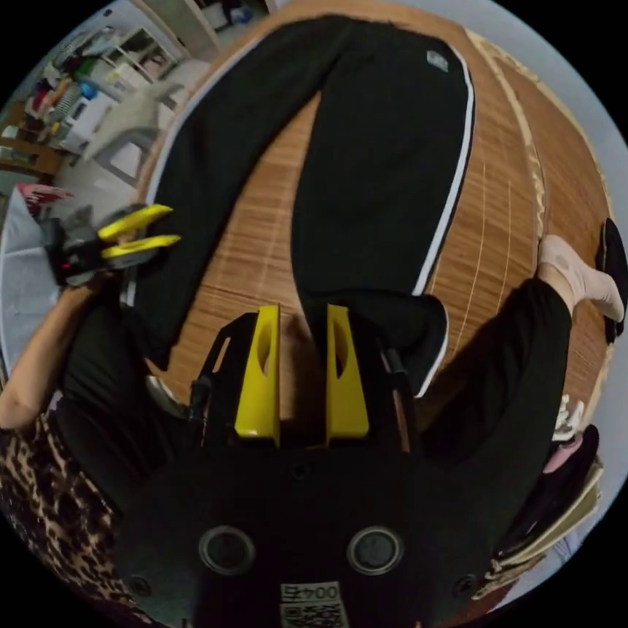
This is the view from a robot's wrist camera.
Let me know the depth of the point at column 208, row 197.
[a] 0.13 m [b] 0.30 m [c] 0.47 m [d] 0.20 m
b
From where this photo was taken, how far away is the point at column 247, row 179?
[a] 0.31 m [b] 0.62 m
a
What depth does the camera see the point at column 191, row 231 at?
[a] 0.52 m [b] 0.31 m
b
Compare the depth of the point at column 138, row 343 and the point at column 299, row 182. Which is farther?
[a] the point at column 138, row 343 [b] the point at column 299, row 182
a
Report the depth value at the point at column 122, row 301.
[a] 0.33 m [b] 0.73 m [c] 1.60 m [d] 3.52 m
a
